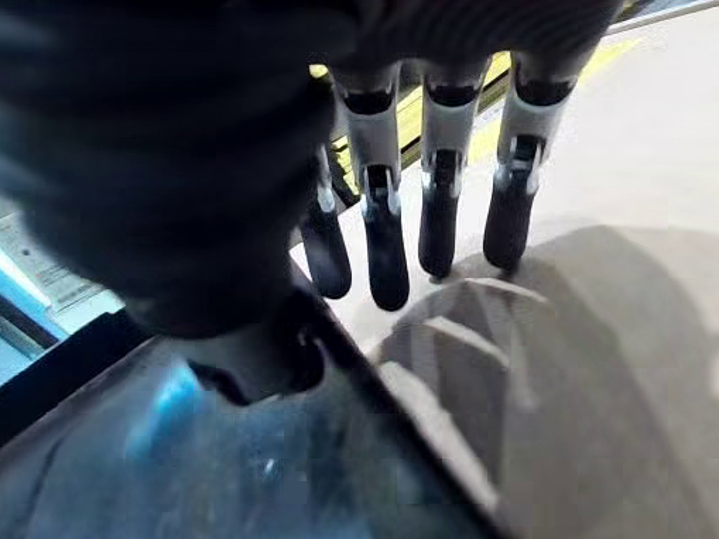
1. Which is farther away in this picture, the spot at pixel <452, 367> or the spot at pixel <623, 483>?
the spot at pixel <452, 367>
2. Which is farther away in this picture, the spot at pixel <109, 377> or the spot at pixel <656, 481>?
the spot at pixel <109, 377>
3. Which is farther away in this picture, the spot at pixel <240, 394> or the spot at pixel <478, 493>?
the spot at pixel <240, 394>
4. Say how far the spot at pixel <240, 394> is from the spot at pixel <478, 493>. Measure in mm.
56 mm
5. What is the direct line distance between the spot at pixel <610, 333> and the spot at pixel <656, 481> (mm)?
35 mm
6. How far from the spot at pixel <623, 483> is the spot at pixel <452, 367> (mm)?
42 mm
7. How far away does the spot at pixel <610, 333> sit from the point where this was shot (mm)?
90 mm
